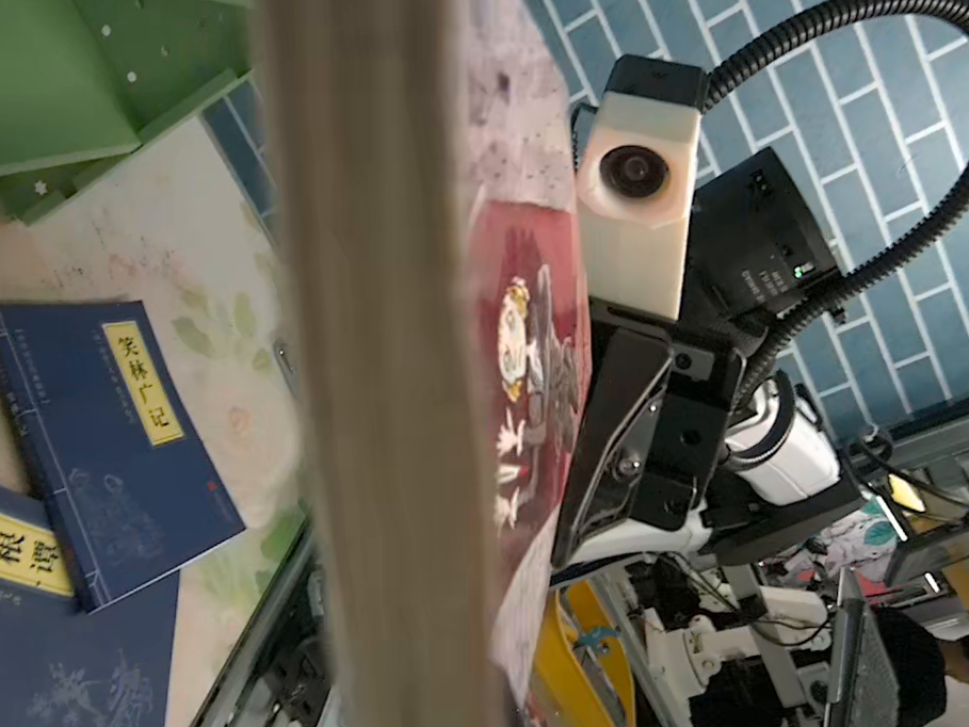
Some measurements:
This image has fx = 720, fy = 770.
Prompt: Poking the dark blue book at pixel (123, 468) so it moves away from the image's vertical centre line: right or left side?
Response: right

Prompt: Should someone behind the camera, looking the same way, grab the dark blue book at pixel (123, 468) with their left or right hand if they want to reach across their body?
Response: right

